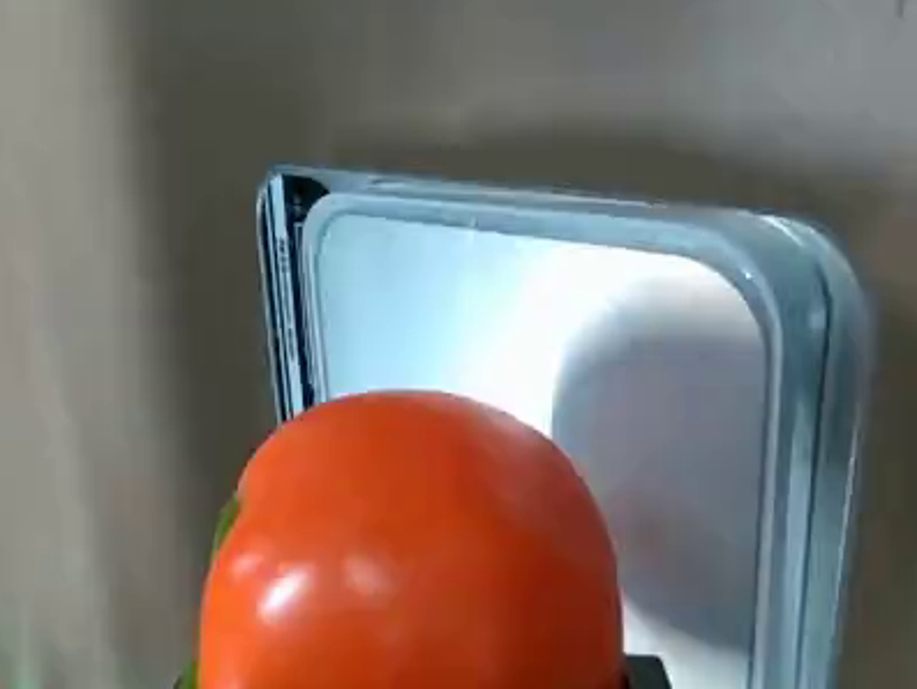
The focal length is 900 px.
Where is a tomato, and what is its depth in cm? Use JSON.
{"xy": [409, 676], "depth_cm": 11.3}
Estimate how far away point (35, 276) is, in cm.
52.0
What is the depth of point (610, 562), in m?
0.14
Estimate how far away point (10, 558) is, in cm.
74.9
